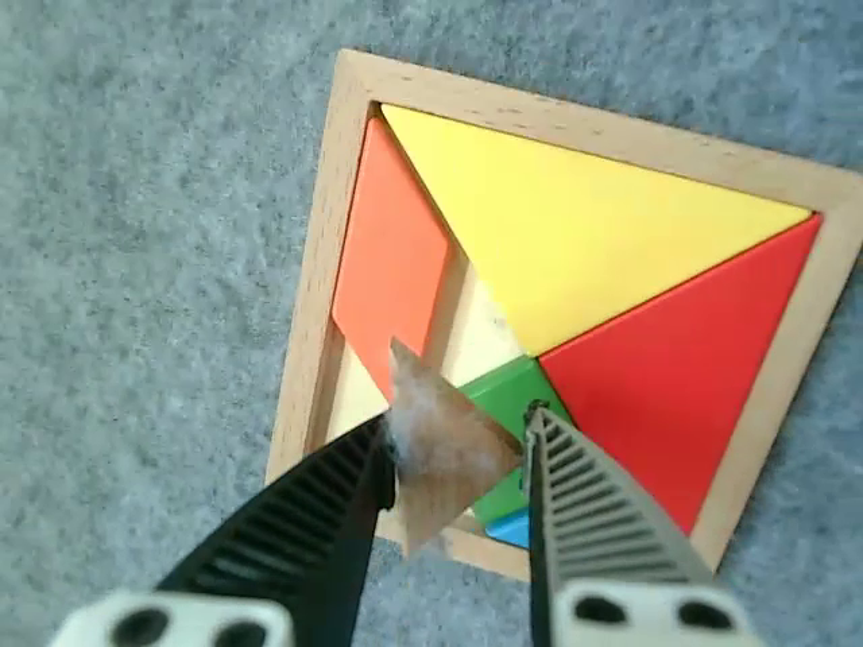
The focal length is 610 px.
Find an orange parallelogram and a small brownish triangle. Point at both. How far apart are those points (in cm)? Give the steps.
Orange parallelogram: pixel (393, 258), depth ≈ 14.3 cm
Small brownish triangle: pixel (438, 472), depth ≈ 11.6 cm
Gap across the image ≈ 4.5 cm
Depth gap = 14.3 - 11.6 = 2.7 cm
Distance = √(gap across the image² + depth gap²) = √(4.5² + 2.7²) = 5.2 cm
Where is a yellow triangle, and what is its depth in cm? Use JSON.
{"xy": [567, 229], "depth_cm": 13.5}
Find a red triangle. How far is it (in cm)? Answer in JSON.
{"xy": [674, 379], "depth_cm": 14.0}
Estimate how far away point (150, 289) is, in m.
0.17
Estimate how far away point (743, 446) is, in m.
0.14
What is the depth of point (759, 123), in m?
0.13
